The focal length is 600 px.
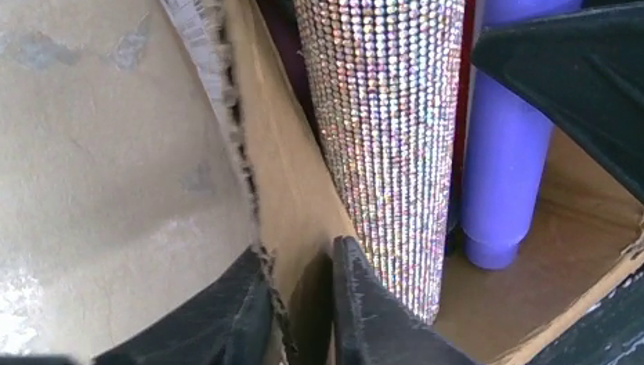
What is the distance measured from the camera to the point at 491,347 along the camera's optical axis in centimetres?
23.8

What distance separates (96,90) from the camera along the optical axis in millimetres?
260

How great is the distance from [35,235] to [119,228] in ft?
0.116

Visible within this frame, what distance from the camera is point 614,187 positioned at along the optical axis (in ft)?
0.870

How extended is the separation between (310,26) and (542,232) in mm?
192

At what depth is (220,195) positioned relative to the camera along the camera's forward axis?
30.1 centimetres

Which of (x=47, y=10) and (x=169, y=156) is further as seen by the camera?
(x=169, y=156)

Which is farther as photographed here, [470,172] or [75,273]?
[75,273]

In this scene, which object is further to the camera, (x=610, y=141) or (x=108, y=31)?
(x=108, y=31)

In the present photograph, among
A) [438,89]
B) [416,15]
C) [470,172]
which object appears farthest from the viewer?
[470,172]

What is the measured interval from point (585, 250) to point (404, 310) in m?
0.199

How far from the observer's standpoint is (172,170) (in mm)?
286

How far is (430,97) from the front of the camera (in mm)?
143

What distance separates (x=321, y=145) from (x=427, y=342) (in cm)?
8.6

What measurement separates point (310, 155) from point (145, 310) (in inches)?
7.21

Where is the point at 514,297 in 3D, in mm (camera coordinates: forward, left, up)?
(255, -82, -49)

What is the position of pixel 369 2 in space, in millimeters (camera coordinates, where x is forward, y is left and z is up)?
(119, -10, 37)

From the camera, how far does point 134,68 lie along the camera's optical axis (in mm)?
265

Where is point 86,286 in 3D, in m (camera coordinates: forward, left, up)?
(0.281, 0.108, -0.048)

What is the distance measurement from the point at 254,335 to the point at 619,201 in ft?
0.746

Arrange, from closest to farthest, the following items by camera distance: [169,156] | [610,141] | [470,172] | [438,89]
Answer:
[438,89], [610,141], [470,172], [169,156]

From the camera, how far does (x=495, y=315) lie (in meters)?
0.250

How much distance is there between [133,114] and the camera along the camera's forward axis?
0.886 ft
